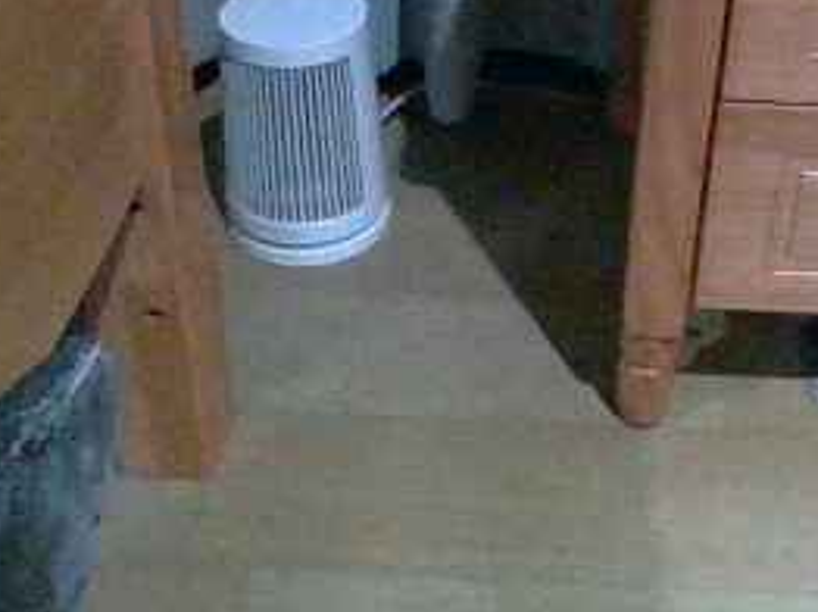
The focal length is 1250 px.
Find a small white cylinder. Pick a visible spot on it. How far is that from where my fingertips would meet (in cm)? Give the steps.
Where the fingertips would meet: at (607, 395), depth: about 10.2 cm
Small white cylinder: at (301, 129), depth: about 93.6 cm
Forward = object depth - fingertip depth = 93.6 - 10.2 = 83.4 cm
Right of the fingertips: about -15.6 cm
Down from the fingertips: about -2.4 cm
Straight-line distance = sqrt(forward^2 + right^2 + down^2) = sqrt(83.4^2 + (-15.6)^2 + (-2.4)^2) = 84.9 cm
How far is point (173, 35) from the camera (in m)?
0.666
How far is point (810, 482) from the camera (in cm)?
80.5
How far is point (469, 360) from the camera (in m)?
0.901
